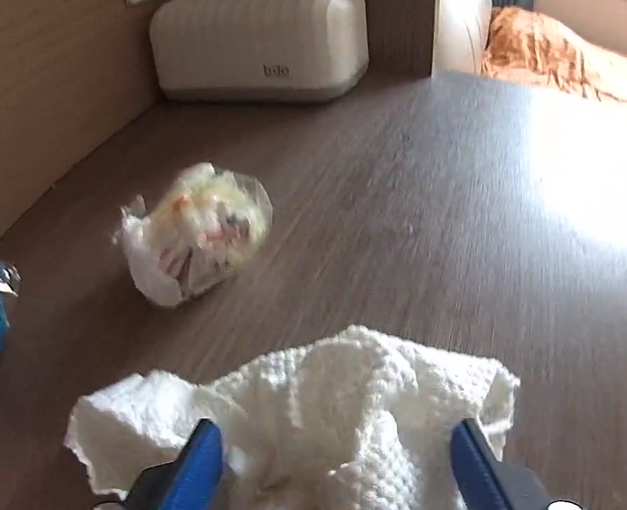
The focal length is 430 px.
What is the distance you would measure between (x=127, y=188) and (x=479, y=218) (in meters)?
0.211

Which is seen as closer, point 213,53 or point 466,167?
point 466,167

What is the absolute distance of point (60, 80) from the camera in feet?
0.862

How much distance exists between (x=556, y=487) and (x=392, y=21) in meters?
0.371

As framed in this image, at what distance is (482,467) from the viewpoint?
0.081 meters

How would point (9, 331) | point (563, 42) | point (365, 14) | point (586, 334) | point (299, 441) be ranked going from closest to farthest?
1. point (299, 441)
2. point (586, 334)
3. point (9, 331)
4. point (365, 14)
5. point (563, 42)

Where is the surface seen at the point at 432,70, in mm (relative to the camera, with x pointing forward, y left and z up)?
(367, -106, 174)

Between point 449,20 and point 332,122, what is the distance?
0.453 m

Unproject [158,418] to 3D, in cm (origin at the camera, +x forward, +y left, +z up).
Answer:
(11.9, 4.7, -4.8)

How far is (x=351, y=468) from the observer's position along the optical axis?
3.61 inches

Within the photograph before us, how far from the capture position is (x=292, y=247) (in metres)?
0.202

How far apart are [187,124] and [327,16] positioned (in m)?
0.134

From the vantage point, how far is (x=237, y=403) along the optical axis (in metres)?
0.122

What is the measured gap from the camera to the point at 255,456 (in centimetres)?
11.0

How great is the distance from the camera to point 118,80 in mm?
317

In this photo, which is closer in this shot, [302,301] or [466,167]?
[302,301]

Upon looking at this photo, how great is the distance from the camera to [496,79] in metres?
0.373

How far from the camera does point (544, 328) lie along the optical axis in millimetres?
157

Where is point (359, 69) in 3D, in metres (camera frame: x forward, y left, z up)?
(0.338, -0.036, 0.156)

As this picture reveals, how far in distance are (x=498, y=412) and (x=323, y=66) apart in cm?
26.6

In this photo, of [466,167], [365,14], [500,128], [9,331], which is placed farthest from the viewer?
[365,14]

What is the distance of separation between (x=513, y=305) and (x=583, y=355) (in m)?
0.037

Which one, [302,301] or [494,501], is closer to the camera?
[494,501]
